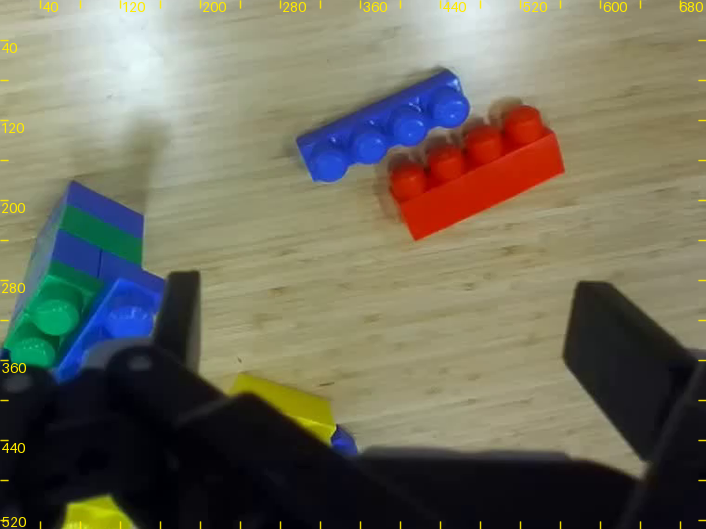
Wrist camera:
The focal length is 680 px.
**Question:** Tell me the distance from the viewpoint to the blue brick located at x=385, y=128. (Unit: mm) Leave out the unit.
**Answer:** 499

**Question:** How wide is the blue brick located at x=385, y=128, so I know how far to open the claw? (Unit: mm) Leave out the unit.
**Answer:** 38

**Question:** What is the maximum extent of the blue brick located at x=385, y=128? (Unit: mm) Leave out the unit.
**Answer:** 124

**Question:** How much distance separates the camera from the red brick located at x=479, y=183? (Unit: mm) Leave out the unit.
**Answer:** 525

